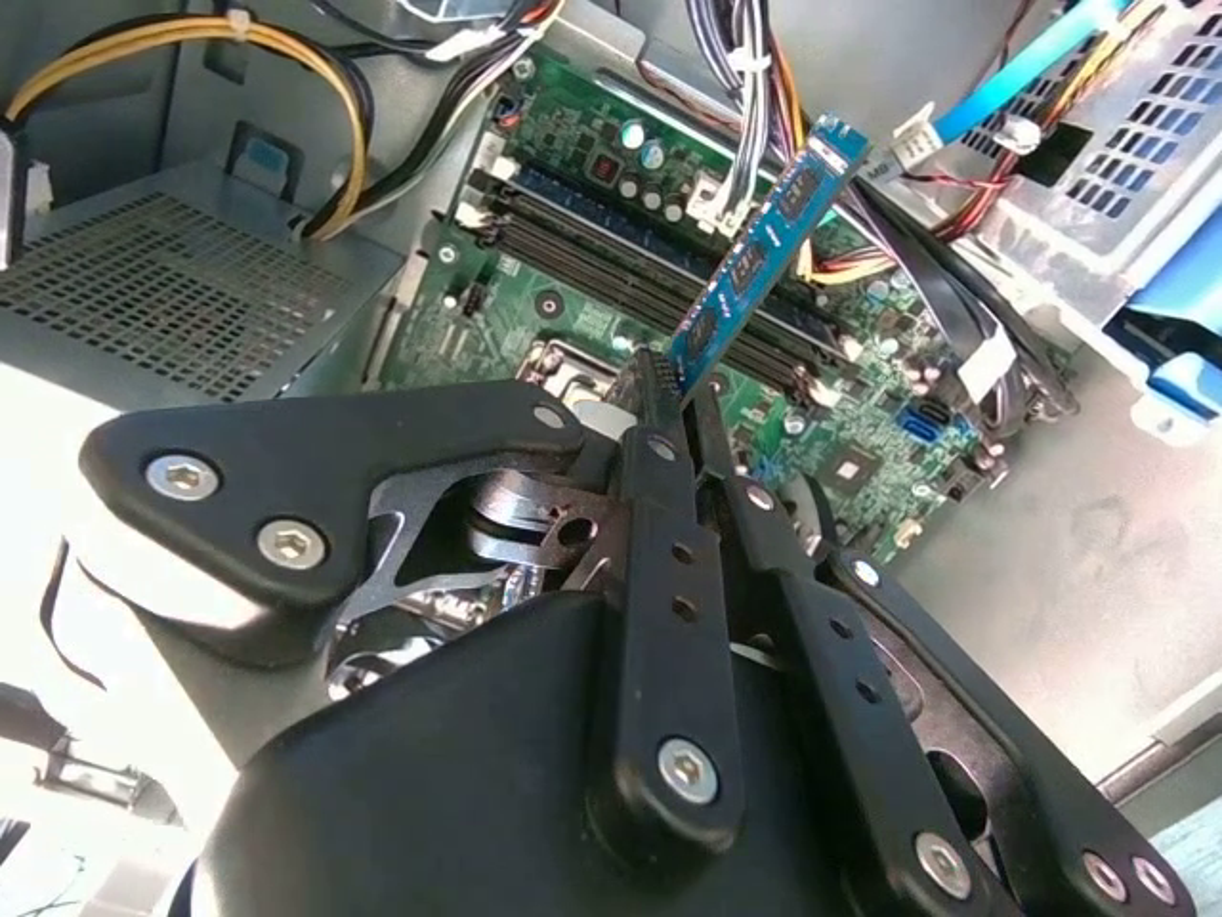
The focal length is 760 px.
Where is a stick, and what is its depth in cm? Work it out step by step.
Position in the image: (764, 258)
Opposite edges: (678, 369), (850, 128)
Span in pixels = √((850 - 678)² + (369 - 128)²) = 296 px
Physical span ≈ 5.7 cm
Depth = focal length × physical span / span in pixels = 760 × 5.7 / 296 = 14.6 cm
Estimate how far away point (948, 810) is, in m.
0.075
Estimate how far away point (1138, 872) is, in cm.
8.3
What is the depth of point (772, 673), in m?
0.094
